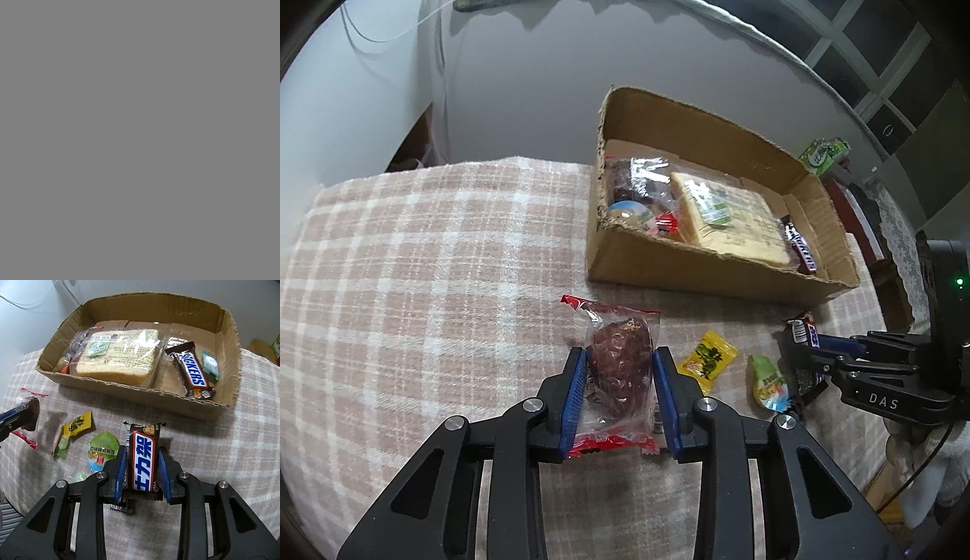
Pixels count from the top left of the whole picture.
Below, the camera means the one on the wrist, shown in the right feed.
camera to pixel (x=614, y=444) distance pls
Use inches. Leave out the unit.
4.3
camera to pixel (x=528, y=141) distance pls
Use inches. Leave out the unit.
23.3
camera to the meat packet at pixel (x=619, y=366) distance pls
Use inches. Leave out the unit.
4.4
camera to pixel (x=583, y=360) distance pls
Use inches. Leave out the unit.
4.4
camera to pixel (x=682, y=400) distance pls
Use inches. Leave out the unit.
3.2
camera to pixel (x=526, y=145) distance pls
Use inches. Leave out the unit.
23.8
